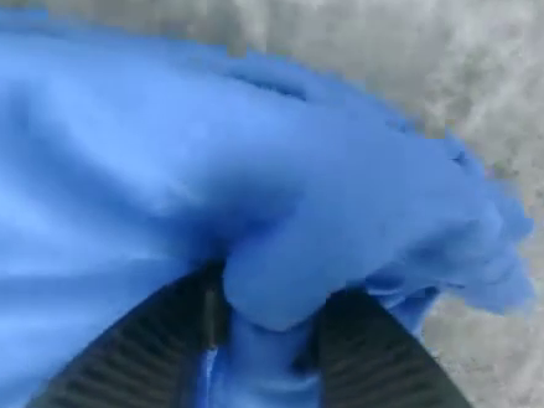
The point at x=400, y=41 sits 107 mm from the camera.
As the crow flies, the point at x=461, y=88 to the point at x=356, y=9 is 27 mm.
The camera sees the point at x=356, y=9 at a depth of 105 mm.
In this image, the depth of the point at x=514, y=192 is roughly 120 mm.
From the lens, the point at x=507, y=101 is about 111 mm away.
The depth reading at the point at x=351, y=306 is 114 mm.
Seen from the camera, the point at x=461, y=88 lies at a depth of 111 mm.
